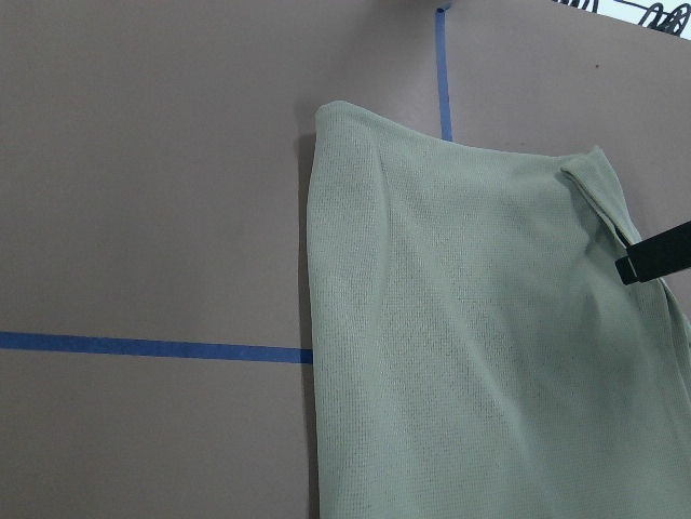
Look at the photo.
From this vantage point, how far off is pixel (161, 121)?
(A) 14.6 inches (B) 23.8 inches (C) 9.0 inches (D) 5.5 inches
Answer:
(A)
For this image, determine the depth of pixel (379, 125).
(A) 10.4 inches (B) 16.3 inches
Answer:
(B)
I'm wondering how far pixel (161, 121) is from pixel (379, 125).
(A) 14.6 inches (B) 6.7 inches
Answer:
(B)
